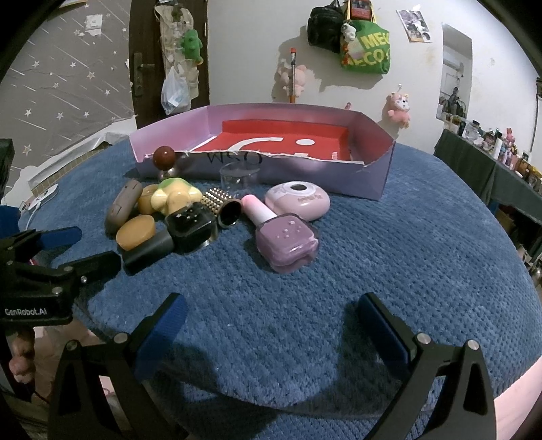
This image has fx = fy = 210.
<question>What's the z-distance of the point at (286,242) from the camera?</question>
<answer>It's about 12.8 centimeters away.</answer>
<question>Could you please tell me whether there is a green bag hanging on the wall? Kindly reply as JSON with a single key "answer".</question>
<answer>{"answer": "yes"}</answer>
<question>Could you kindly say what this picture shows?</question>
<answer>The picture shows an assortment of small colourful objects and a pink and lilac tray on a blue fabric-covered table, with black gripper parts at the edges.</answer>
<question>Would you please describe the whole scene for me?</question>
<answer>A table covered in blue textured fabric holds a cluster of small rounded objects in pink, black, brown and gold, with a pink and lilac tray with a red interior behind them. Black gripper parts reach in from the left and bottom edges. In the background, bags hang on a pale wall and a dark-covered table on the right is crowded with small items.</answer>
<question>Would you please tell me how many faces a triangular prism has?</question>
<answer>A triangular prism has five faces.</answer>
<question>10 centimeters — is the point at (165,161) closer than that to the camera? True or false?</question>
<answer>false</answer>
<question>The point at (286,242) from the point at (185,205), distance?</question>
<answer>approx 9.2 centimeters</answer>
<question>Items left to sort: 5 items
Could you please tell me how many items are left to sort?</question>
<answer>5 items</answer>
